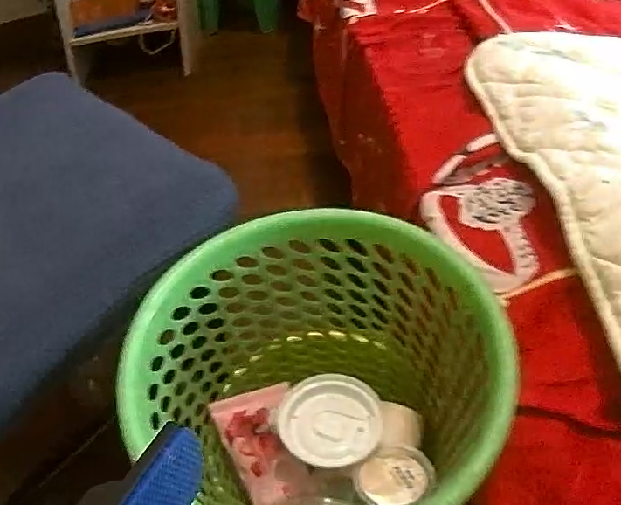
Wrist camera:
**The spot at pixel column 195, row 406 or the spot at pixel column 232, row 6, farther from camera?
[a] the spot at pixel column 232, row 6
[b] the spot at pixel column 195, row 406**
[a]

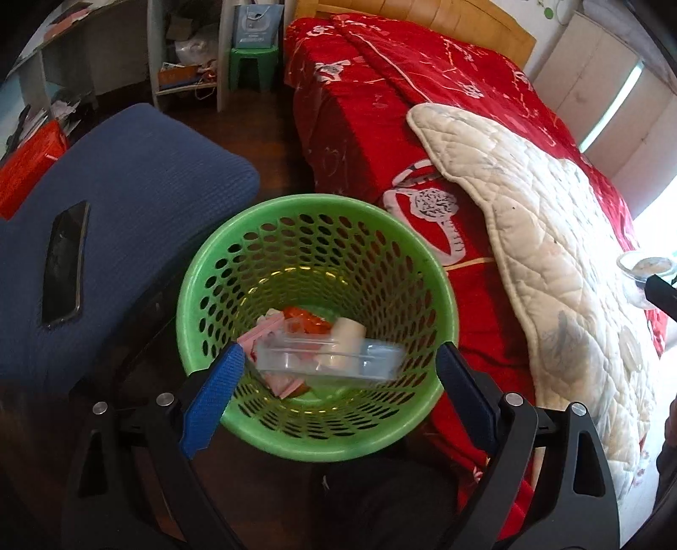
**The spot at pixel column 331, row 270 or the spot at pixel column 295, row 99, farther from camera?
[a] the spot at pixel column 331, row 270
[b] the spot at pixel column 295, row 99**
[b]

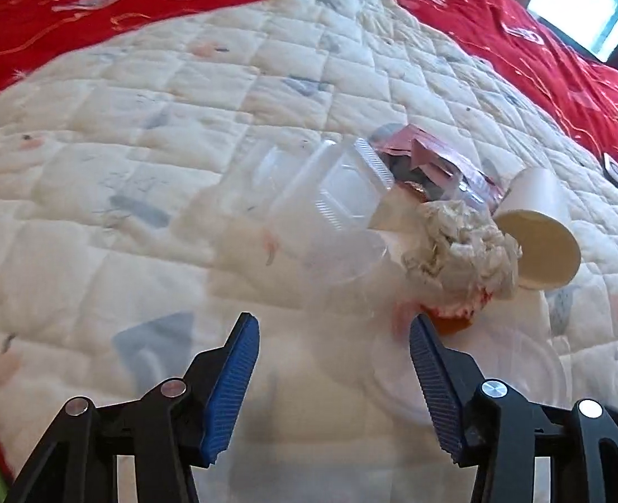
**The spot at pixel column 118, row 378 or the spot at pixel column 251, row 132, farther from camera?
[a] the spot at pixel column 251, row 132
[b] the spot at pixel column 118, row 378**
[a]

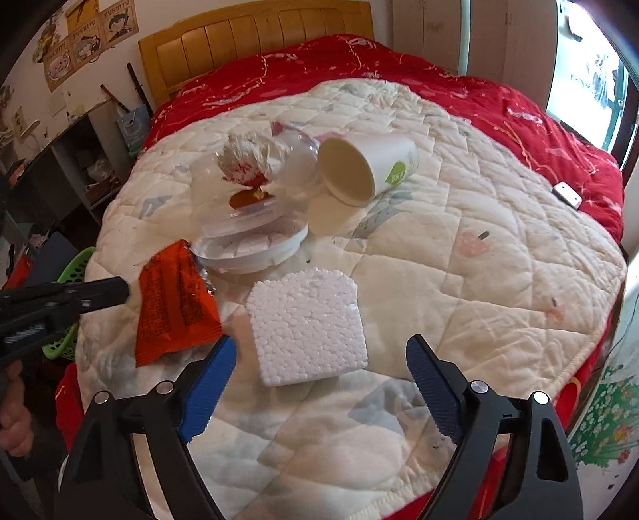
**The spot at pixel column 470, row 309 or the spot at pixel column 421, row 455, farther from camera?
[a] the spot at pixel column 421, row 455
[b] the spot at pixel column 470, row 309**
[b]

